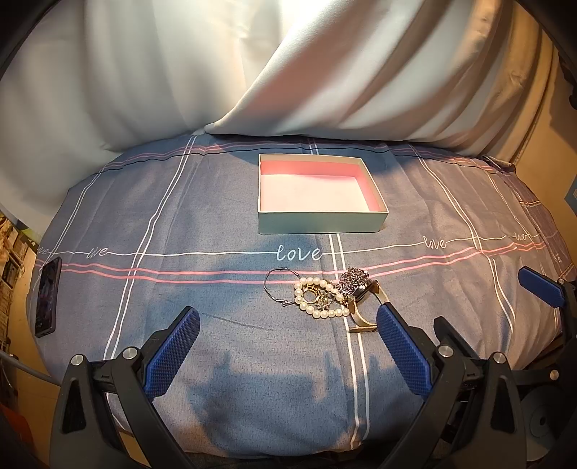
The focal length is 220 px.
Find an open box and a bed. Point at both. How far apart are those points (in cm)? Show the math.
Open box: pixel (321, 193), depth ≈ 39.6 cm
Bed: pixel (180, 202), depth ≈ 37.0 cm
Offset across the image ≈ 26.0 cm
Depth offset = 39.6 − 37.0 = 2.6 cm
Total distance = √(offset across the image² + depth offset²) = √(26.0² + 2.6²) = 26.1 cm
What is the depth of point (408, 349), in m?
0.075
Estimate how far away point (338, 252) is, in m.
0.324
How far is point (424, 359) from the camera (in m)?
0.063
